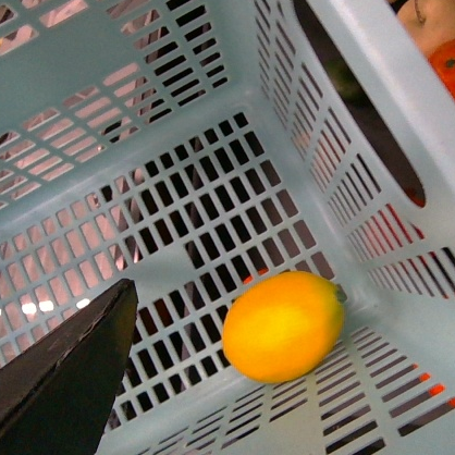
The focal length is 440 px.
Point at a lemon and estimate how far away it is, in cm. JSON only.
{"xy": [282, 326], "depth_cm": 26.8}
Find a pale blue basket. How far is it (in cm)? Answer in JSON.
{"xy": [155, 75], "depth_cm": 29.4}
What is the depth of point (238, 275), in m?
0.330
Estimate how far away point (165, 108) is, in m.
0.331
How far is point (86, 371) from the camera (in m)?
0.078
